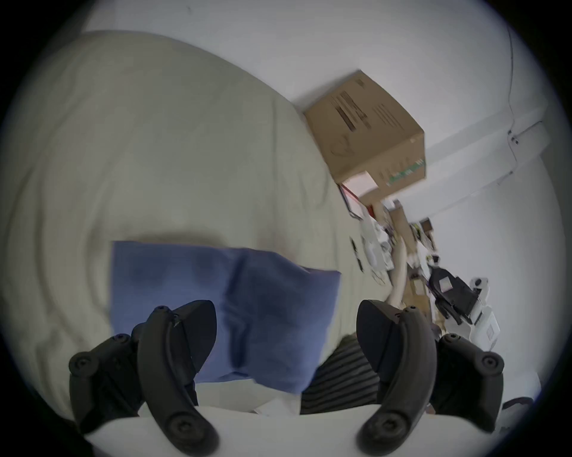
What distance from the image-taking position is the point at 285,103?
0.786 metres

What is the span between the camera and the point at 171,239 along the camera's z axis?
0.189 m

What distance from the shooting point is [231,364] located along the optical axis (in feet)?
0.556

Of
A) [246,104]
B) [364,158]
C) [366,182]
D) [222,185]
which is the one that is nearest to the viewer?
[222,185]

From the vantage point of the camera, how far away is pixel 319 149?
0.831 metres

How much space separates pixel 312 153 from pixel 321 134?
24.3cm

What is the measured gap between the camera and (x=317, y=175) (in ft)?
2.083

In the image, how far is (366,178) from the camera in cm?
77.8

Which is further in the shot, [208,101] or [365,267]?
[365,267]

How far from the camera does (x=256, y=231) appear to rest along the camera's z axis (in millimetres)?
306

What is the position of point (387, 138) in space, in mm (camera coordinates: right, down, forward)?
(445, -401, 595)

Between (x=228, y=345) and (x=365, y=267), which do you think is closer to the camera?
(x=228, y=345)

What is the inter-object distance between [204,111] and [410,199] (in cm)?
299.7

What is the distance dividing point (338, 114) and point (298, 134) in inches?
13.00

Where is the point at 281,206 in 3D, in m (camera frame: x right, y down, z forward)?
(-0.012, -0.053, 0.390)

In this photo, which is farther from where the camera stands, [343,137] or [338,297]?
[343,137]

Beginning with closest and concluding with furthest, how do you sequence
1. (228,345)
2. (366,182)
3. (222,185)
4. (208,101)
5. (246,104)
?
1. (228,345)
2. (222,185)
3. (208,101)
4. (246,104)
5. (366,182)

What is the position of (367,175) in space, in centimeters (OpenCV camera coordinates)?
(40.0, -26.5, 75.3)

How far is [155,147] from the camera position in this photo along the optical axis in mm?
202

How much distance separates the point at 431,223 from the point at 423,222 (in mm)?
189

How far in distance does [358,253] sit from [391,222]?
3.475ft

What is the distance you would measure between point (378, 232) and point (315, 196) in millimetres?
474

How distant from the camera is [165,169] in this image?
0.687 ft
